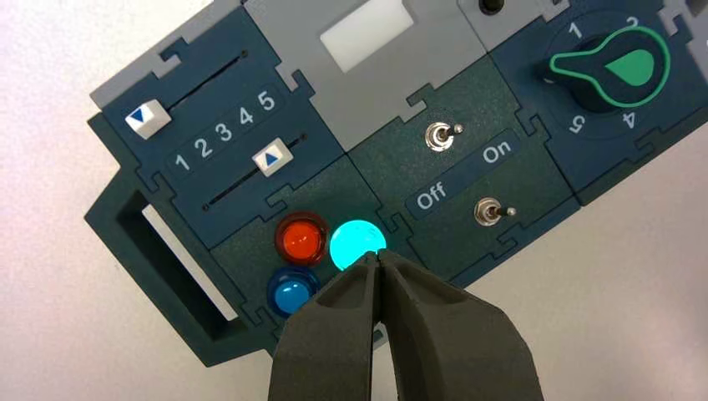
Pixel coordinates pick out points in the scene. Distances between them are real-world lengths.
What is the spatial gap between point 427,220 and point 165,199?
150mm

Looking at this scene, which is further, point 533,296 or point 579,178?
point 533,296

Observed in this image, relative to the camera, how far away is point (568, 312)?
12.42 inches

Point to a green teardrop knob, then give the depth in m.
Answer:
[614, 69], 0.186 m

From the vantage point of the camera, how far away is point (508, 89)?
205 millimetres

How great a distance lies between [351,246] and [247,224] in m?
0.061

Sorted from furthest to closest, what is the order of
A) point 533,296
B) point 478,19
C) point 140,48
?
point 533,296
point 140,48
point 478,19

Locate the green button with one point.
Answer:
(357,244)

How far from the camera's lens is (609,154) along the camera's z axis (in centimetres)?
21.1

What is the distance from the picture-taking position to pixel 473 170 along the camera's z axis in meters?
0.210

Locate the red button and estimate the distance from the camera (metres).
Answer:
(301, 237), 0.202 metres

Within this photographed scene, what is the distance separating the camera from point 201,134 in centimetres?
20.1

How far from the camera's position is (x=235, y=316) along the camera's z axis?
291mm

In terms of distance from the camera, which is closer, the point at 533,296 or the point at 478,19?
the point at 478,19

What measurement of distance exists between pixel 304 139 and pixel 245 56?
5.5 cm

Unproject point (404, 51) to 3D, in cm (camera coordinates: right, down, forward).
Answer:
(2.9, -8.4, 20.1)

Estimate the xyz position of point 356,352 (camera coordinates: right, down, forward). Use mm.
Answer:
(1, 29, 70)

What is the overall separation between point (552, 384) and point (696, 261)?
0.544 ft

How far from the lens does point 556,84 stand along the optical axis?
0.205 meters

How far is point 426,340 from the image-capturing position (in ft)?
0.251
